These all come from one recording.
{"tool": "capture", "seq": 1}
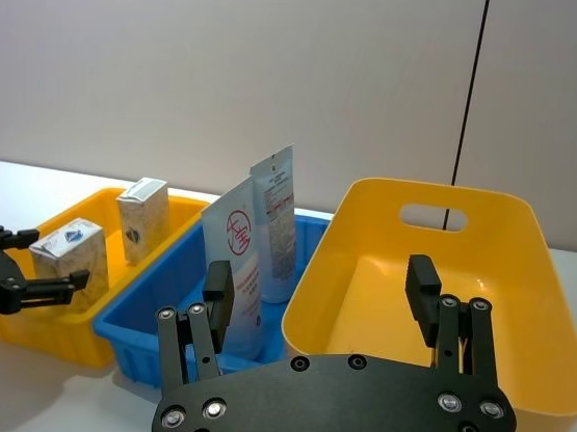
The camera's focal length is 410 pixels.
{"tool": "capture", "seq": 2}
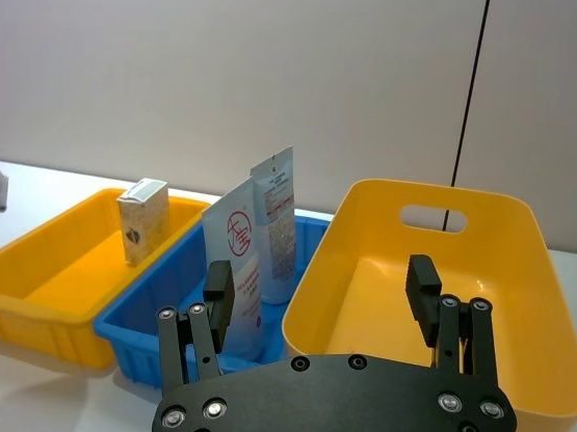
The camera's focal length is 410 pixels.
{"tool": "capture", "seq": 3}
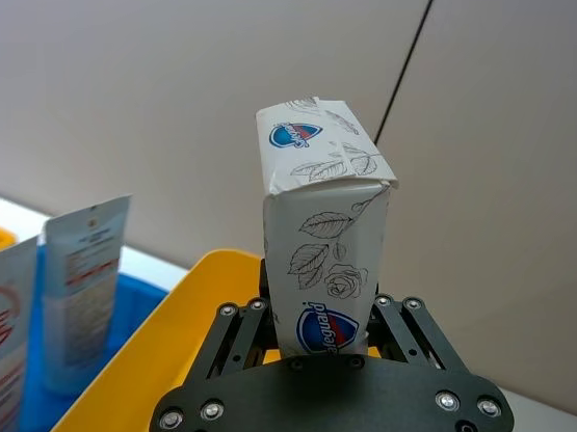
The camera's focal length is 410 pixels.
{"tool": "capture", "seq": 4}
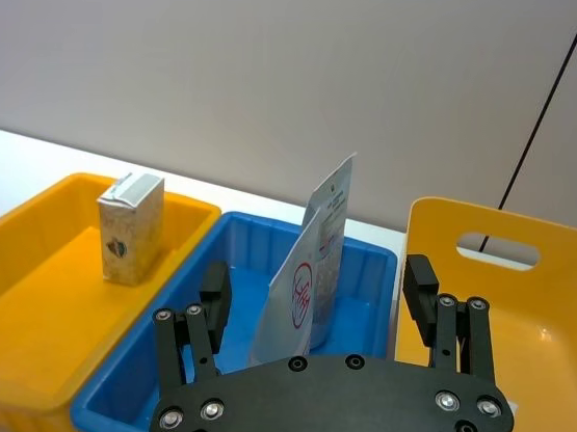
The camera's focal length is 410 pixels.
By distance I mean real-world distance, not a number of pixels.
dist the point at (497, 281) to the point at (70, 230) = 44.3 cm.
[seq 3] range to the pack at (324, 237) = 11.2 cm.
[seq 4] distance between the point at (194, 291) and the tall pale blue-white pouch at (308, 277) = 14.6 cm.
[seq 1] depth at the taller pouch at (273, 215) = 40.3 cm.
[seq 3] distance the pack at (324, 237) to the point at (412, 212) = 38.4 cm.
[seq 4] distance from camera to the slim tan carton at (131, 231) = 34.2 cm.
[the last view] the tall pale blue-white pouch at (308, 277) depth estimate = 23.1 cm.
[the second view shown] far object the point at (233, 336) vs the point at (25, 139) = The point at (25, 139).
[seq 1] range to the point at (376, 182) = 44.3 cm.
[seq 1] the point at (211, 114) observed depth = 65.4 cm.
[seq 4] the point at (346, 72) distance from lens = 45.9 cm.
